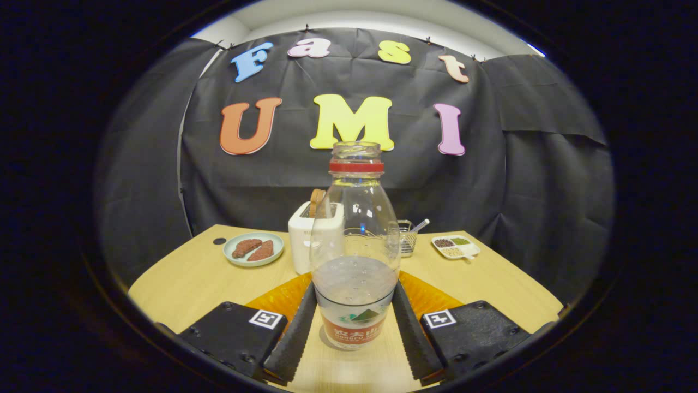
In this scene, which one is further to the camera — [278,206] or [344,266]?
[278,206]

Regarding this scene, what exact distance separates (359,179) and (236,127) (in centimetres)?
85.2

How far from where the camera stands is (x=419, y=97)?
673 mm

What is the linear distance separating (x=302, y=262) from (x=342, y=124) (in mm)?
606

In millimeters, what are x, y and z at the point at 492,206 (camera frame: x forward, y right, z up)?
(811, 795, -20)

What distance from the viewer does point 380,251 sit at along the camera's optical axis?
94 millimetres

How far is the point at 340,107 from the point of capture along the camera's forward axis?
0.66 meters

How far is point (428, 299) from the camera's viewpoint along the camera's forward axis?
88 millimetres

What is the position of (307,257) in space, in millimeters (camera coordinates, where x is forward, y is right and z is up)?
(373, -106, -141)

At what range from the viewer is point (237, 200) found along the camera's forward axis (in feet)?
2.23

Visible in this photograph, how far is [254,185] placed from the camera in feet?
2.22

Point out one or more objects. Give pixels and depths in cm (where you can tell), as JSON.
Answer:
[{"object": "white toaster", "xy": [305, 240]}, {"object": "wooden table", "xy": [180, 283]}, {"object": "divided dish", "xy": [455, 247], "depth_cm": 49.8}, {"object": "clear bottle", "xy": [354, 245]}, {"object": "wire basket", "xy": [406, 238]}, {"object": "plate", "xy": [254, 249], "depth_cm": 48.2}]

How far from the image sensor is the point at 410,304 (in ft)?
0.28

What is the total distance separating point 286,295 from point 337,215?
0.234 ft

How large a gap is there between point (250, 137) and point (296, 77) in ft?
1.31

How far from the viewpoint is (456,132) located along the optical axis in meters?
0.71

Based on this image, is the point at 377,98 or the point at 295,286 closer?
the point at 295,286

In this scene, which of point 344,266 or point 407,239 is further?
point 407,239
